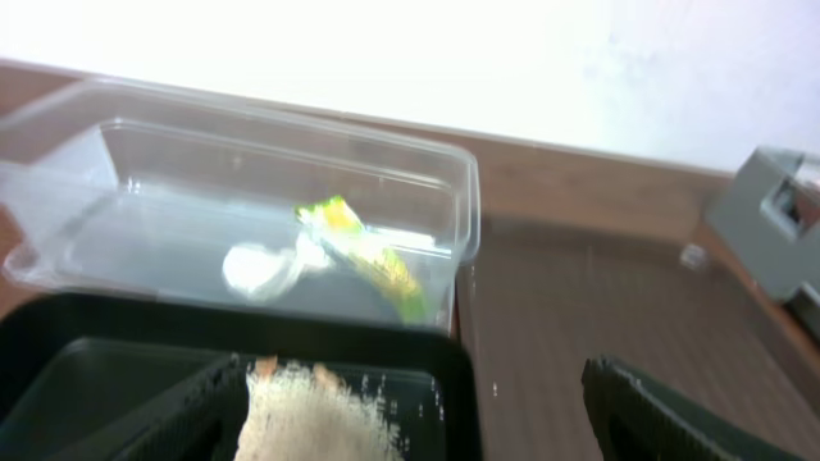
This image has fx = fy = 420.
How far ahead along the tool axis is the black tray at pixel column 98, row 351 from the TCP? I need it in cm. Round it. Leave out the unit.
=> 13
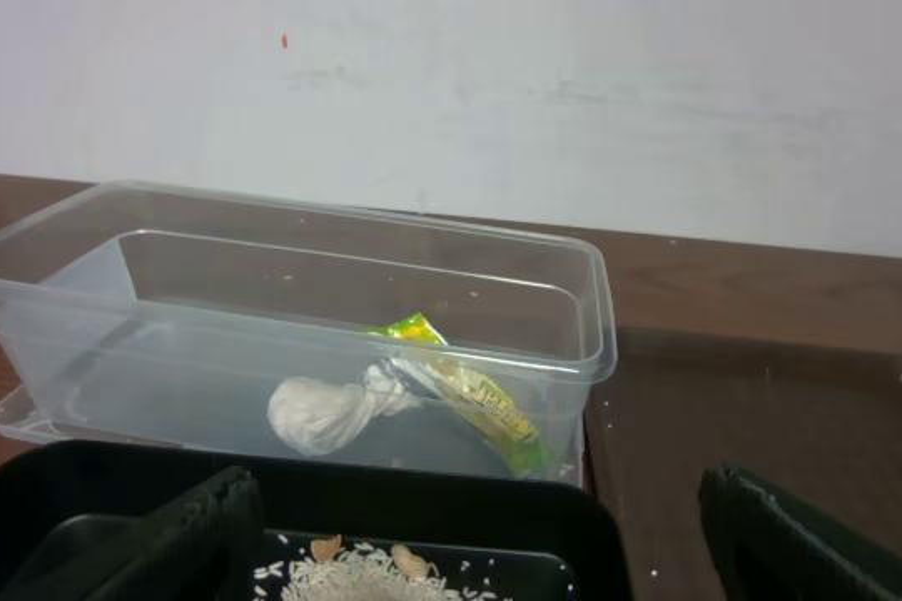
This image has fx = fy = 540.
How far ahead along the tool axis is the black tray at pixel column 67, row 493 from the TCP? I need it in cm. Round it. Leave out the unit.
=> 12
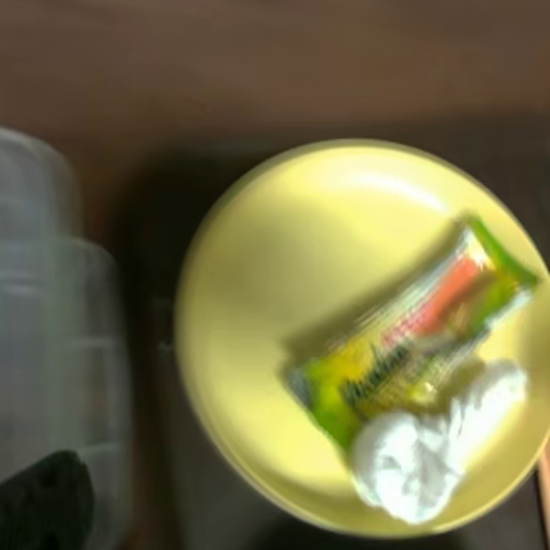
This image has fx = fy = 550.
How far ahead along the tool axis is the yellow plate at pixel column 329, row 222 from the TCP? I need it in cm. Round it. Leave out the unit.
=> 20
